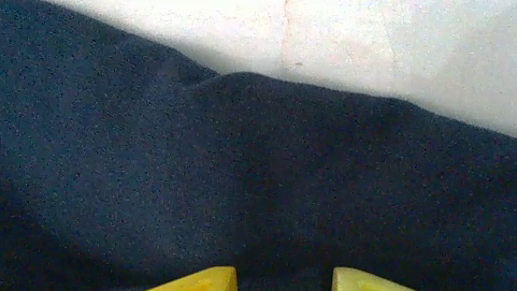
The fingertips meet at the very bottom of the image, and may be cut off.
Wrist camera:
gripper cam: up or down to line up with the navy cloth located at 104,163? Tell me briefly.
=> Looks like up.
How far does the arm still need to advance before the fingertips are even with the navy cloth located at 104,163? Tell me briefly.
=> It's 1.3 inches.
Am I to the right of the navy cloth located at 104,163, meaning I should slide left?
=> yes
